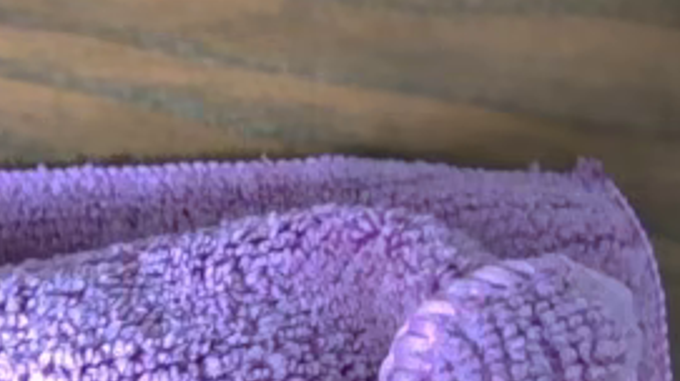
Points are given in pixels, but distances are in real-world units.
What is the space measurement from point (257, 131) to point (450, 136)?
0.039 meters

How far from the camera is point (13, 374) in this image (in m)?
0.133

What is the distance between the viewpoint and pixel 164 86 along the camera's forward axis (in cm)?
17.4

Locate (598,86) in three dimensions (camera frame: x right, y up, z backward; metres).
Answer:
(0.054, 0.022, -0.163)

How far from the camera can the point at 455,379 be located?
0.079m

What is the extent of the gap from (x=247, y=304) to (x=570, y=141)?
0.073 meters

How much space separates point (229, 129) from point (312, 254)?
0.144 ft

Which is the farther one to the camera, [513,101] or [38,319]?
[513,101]

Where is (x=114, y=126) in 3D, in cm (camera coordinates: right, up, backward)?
(-4.6, 1.3, -17.3)

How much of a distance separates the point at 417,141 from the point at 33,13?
0.285 feet

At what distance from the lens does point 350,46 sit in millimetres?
171

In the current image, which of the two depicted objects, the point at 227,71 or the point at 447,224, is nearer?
the point at 447,224

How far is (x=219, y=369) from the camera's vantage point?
131mm

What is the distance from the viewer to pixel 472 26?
0.169 metres

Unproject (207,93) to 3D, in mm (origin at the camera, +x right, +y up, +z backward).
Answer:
(-27, 20, -172)

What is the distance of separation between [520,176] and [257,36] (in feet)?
0.205

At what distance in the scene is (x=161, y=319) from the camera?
135mm

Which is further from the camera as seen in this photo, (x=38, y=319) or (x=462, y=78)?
(x=462, y=78)

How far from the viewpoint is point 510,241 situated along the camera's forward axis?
0.477ft

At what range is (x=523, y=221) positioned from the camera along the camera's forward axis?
14.8 centimetres
